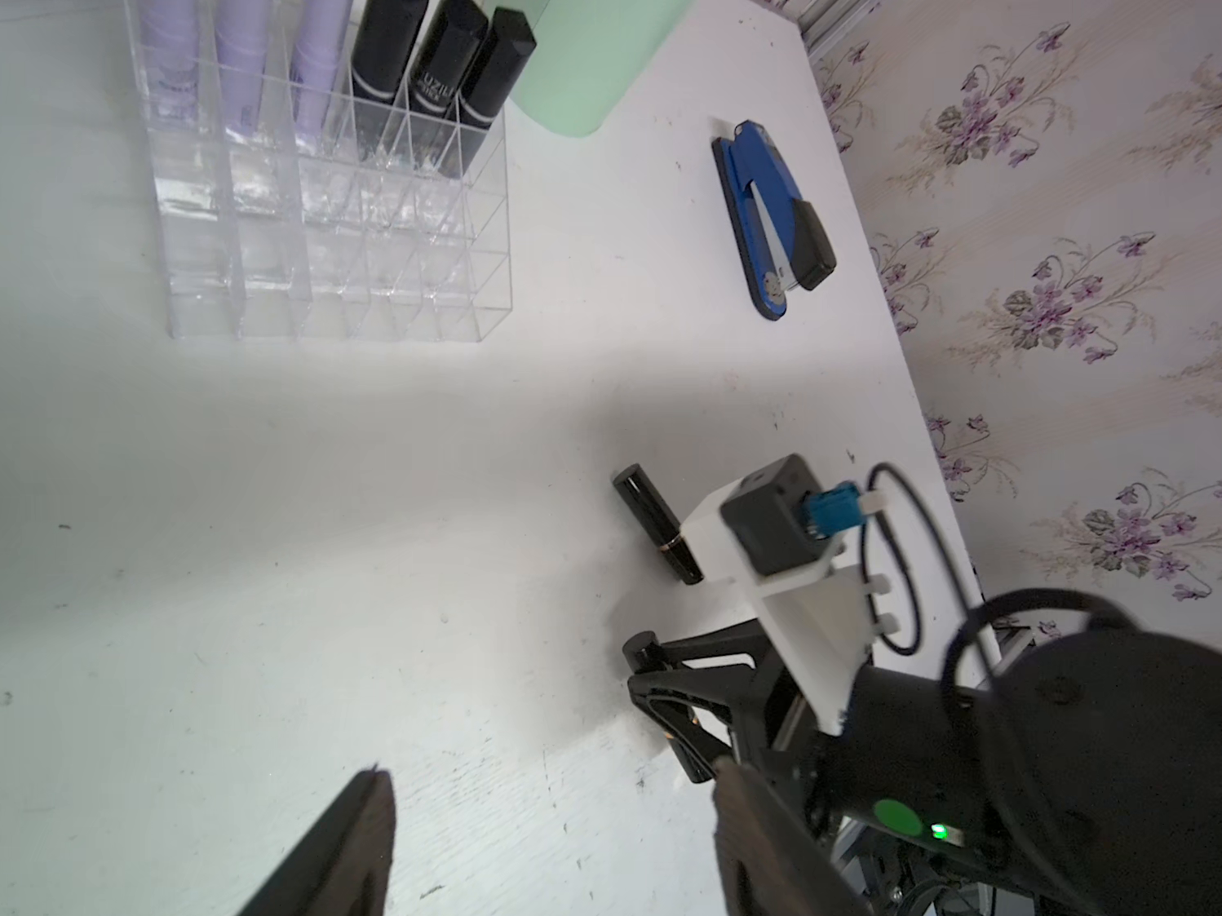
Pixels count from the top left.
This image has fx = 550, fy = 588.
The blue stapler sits four hundred forty-six millimetres from the camera.
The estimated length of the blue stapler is one hundred forty-one millimetres.
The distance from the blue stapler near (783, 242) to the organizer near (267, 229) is three hundred seventy-eight millimetres.
